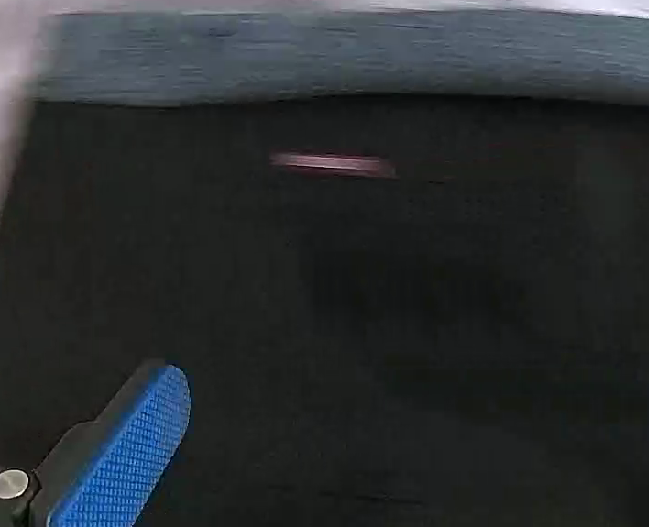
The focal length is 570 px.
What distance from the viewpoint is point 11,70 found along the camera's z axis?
23.1cm

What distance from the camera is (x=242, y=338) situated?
15.8cm

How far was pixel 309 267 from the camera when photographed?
161mm

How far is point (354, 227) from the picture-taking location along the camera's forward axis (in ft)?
0.532

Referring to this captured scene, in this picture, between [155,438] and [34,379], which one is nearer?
[155,438]

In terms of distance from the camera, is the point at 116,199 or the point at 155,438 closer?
the point at 155,438

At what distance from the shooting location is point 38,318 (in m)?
0.173

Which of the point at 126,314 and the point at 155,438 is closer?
the point at 155,438

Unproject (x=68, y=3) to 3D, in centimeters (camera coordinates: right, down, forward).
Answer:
(-13.1, -12.2, 23.6)

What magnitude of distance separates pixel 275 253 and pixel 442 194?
2.02 inches

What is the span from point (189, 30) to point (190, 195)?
0.070 meters

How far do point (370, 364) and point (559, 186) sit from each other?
74mm

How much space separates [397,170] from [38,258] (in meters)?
0.127

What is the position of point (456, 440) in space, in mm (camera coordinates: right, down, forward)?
(33, 47, 141)

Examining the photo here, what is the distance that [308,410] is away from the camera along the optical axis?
150mm

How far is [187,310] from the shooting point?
0.537 ft

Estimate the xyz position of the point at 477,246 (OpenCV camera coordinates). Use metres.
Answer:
(0.042, -0.005, 0.153)

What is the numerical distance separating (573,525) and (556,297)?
63 mm

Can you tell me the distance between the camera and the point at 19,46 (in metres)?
0.235

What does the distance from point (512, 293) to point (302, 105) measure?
89mm

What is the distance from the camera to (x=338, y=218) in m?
0.164
